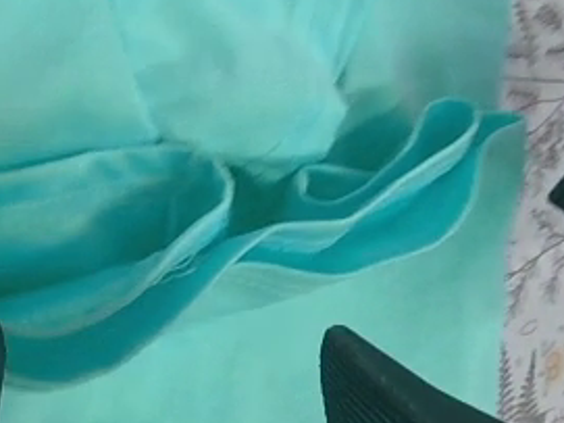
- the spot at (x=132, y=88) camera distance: 0.20m
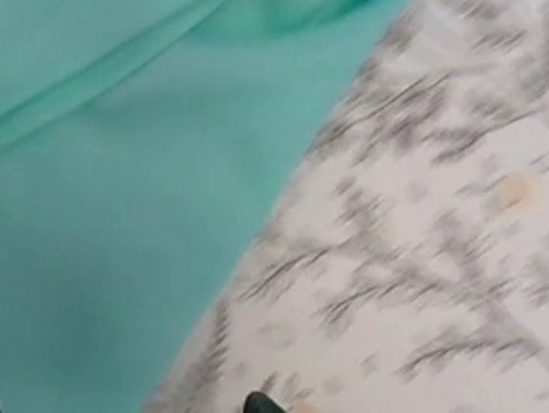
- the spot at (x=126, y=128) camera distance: 0.24m
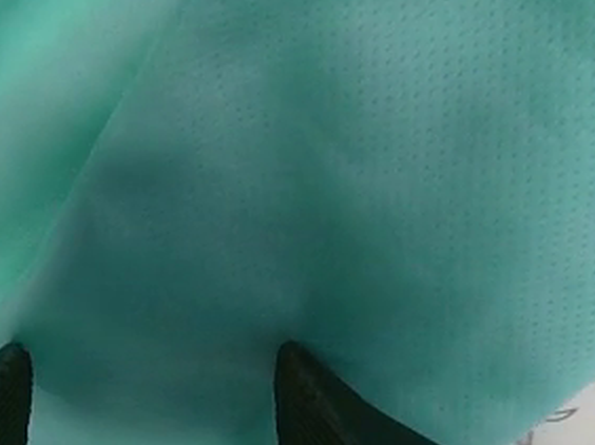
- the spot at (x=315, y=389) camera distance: 0.12m
